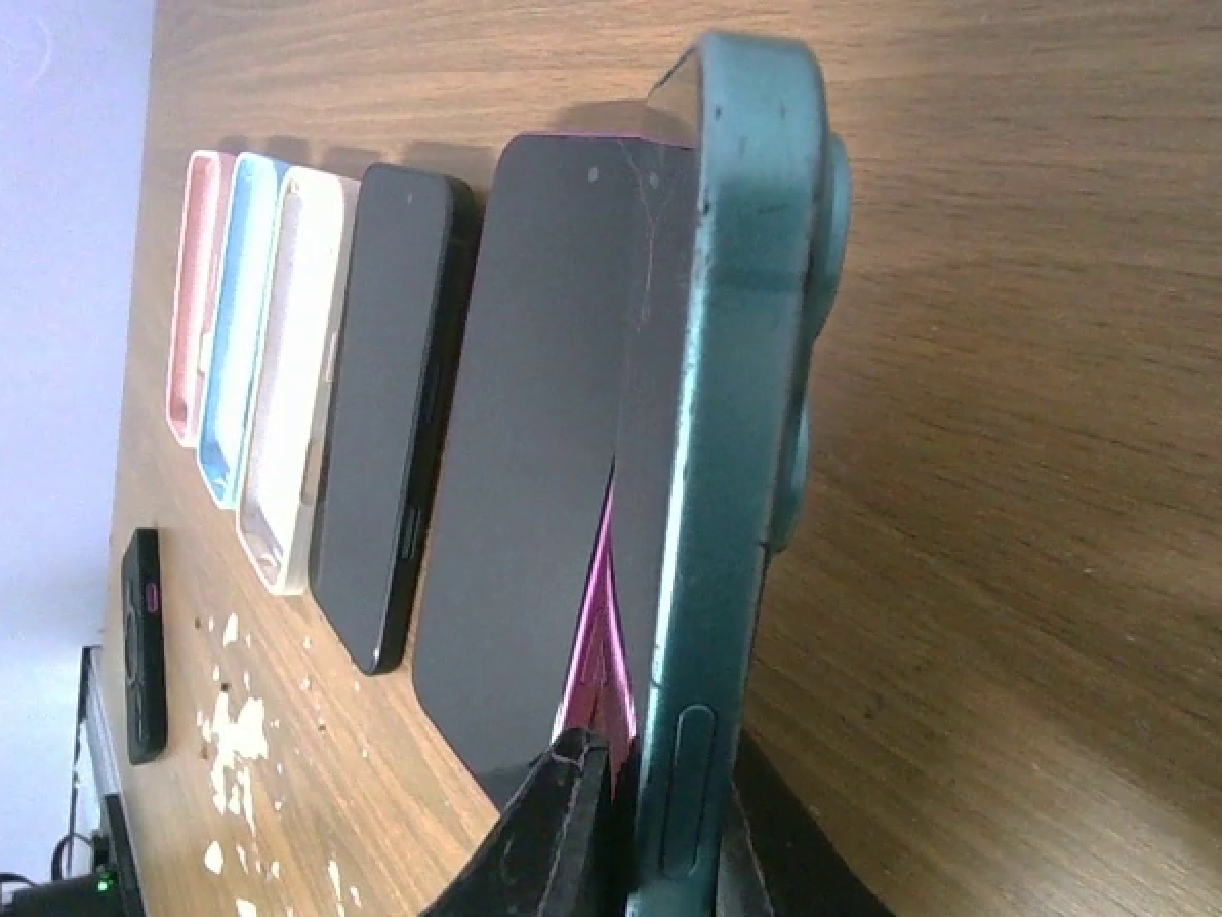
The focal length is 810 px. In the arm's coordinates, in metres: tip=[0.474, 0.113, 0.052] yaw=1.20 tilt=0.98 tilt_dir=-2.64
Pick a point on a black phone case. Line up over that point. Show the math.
Black phone case: at (415, 216)
Going straight down, the gripper lands at: (848, 730)
Offset right in the image ≈ -0.124 m
Offset up in the image ≈ 0.121 m
Image right, in the arm's axes = (cos(yaw), sin(yaw)) = (cos(1.20), sin(1.20)) = (0.362, 0.932)
Image up, in the arm's axes = (-sin(yaw), cos(yaw)) = (-0.932, 0.362)
Move = offset right × image right + offset up × image up = -0.124 × (0.362, 0.932) + 0.121 × (-0.932, 0.362) = (-0.158, -0.072) m
Goal = tip + move = (0.474, 0.113) + (-0.158, -0.072) = (0.316, 0.041) m
Length of the move = √((-0.158)² + (-0.072)²) = 0.174 m
Lined up before moving (within 0.02 m)? 0.174 ≥ 0.02, so no
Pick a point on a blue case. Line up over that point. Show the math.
Blue case: at (255, 179)
Going straight down, the gripper lands at: (848, 730)
Offset right in the image ≈ -0.298 m
Offset up in the image ≈ 0.202 m
Image right, in the arm's axes = (cos(yaw), sin(yaw)) = (cos(1.20), sin(1.20)) = (0.362, 0.932)
Image up, in the arm's axes = (-sin(yaw), cos(yaw)) = (-0.932, 0.362)
Move = offset right × image right + offset up × image up = -0.298 × (0.362, 0.932) + 0.202 × (-0.932, 0.362) = (-0.296, -0.205) m
Goal = tip + move = (0.474, 0.113) + (-0.296, -0.205) = (0.178, -0.092) m
Length of the move = √((-0.296)² + (-0.205)²) = 0.360 m
Lined up before moving (within 0.02 m)? 0.360 ≥ 0.02, so no
